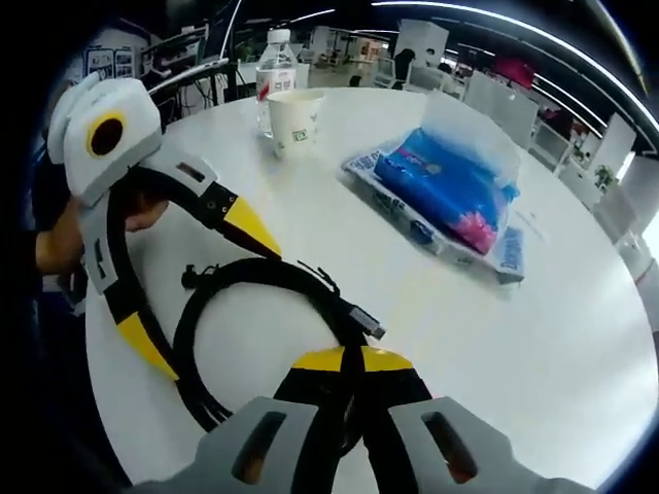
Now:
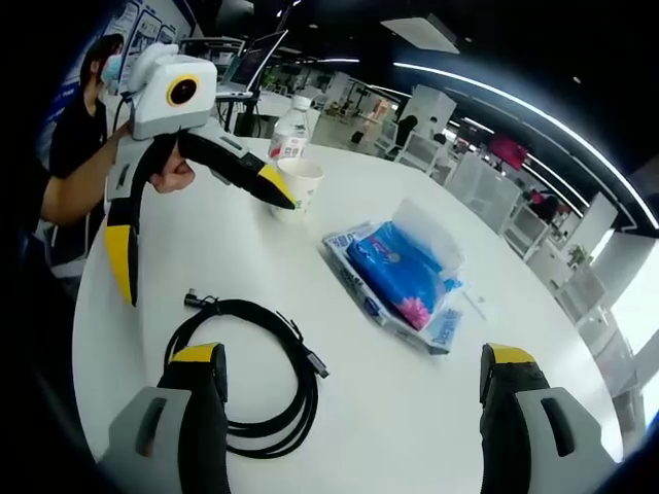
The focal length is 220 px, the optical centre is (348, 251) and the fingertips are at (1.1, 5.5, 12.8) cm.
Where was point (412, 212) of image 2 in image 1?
[443, 111]
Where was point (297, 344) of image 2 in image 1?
[332, 299]
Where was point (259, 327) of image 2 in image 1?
[279, 288]
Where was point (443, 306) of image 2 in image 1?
[508, 220]
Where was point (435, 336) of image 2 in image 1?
[502, 260]
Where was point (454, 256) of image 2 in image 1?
[509, 156]
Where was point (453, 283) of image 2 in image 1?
[513, 191]
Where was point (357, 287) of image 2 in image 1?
[398, 211]
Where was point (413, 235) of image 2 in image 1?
[450, 139]
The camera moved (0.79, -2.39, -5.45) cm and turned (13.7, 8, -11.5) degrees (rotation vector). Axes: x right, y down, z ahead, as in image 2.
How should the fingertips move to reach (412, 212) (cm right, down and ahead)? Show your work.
Same point in image 1: (443, 111)
Lens distortion: too large to triangulate
Depth ≈ 23.6 cm
Right of the camera ≈ 7.2 cm
Down from the camera ≈ -4.3 cm
Offset = (right, down, depth) − fingertips = (7.2, -4.3, 23.6) − (1.1, 5.5, 12.8) = (6.1, -9.8, 10.8) cm
If I closed now, would that point be between the fingertips? no
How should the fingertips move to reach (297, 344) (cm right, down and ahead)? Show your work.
Same point in image 1: (332, 299)
Lens distortion: too large to triangulate
Depth ≈ 17.7 cm
Right of the camera ≈ -4.5 cm
Down from the camera ≈ 8.2 cm
Offset = (right, down, depth) − fingertips = (-4.5, 8.2, 17.7) − (1.1, 5.5, 12.8) = (-5.6, 2.7, 4.9) cm
If I closed now, would that point be between the fingertips? no
